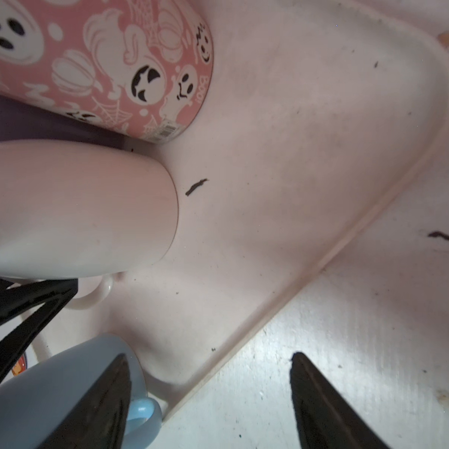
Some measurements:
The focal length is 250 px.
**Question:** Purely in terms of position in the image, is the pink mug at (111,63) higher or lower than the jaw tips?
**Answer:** Higher

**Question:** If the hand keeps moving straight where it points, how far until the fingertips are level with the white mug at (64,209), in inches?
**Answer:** Around 2.2in

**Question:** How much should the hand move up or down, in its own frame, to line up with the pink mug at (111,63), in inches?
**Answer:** Up 3.8in

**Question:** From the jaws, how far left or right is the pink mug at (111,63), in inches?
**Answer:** Left 1.6in

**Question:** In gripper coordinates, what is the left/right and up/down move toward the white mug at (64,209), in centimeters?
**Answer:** Left 7.0cm, then up 3.6cm

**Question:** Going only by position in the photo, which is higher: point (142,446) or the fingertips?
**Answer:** The fingertips

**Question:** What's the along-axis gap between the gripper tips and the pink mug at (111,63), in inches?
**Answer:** Around 2.7in

